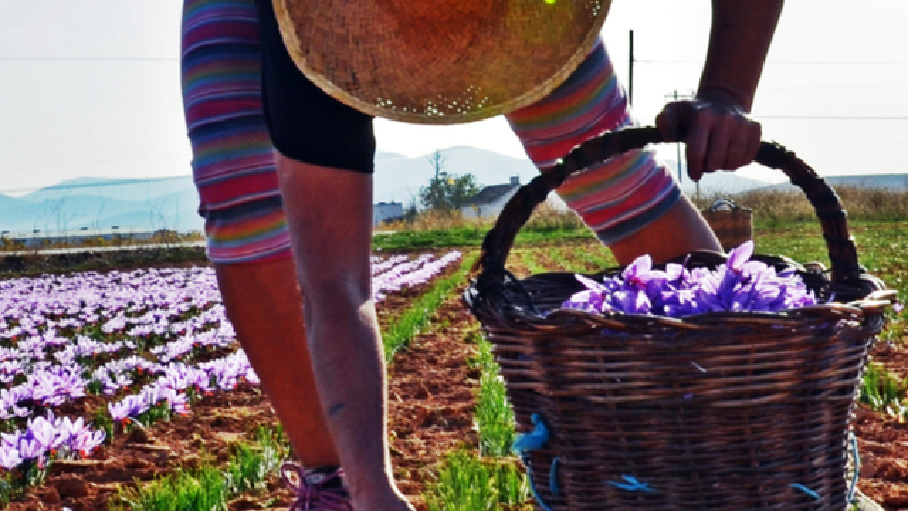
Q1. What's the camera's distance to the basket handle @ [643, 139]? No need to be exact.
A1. 140 cm

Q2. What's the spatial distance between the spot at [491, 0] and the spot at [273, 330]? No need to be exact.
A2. 48 cm

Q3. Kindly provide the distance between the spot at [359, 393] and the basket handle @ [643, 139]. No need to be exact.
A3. 41 cm

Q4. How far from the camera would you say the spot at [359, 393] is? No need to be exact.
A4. 138 cm

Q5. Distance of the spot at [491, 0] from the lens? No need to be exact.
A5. 149 cm

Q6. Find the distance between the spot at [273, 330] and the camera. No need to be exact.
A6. 160 cm

